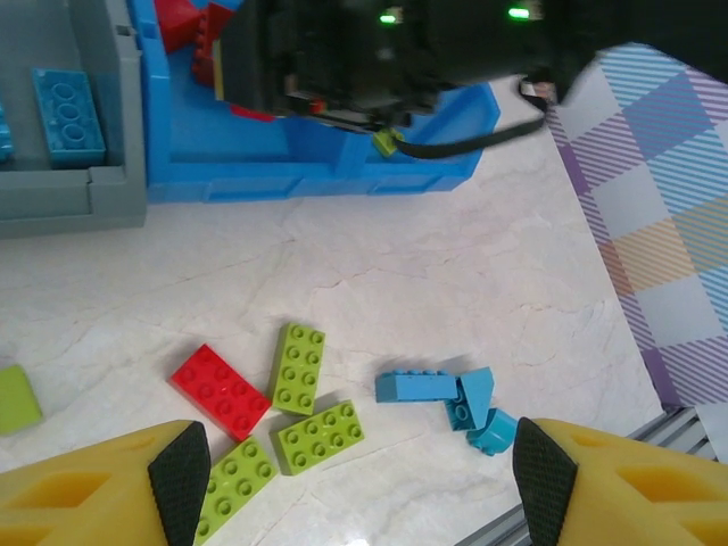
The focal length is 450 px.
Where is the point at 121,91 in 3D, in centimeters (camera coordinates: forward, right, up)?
(24.0, -12.8, 9.9)

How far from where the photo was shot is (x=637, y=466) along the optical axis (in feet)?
0.22

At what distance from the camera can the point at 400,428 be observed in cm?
37.9

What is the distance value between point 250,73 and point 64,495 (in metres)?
0.22

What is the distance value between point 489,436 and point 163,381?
0.908 feet

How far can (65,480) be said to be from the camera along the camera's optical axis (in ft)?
0.22

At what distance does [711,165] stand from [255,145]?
1.945 ft

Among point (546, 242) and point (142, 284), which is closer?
point (142, 284)

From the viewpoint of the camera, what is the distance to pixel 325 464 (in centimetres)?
33.6

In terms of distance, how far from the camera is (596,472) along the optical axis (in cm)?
6.5

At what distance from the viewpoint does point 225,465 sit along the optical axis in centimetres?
28.0

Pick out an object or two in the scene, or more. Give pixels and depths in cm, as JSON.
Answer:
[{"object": "flat red brick", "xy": [222, 390], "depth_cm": 29.8}, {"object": "light blue brick", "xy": [68, 114], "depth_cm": 30.4}, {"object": "pale marble table", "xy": [455, 284], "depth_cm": 46.9}, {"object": "small grey plastic bin", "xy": [68, 199], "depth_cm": 25.5}]

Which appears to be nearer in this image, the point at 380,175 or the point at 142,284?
the point at 142,284

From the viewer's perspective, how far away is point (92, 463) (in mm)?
70

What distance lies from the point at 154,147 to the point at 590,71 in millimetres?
693

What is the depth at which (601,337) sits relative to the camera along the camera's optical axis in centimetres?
57.3

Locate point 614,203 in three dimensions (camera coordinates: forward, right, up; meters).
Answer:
(0.689, 0.400, 0.111)

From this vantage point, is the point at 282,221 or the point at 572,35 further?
the point at 282,221
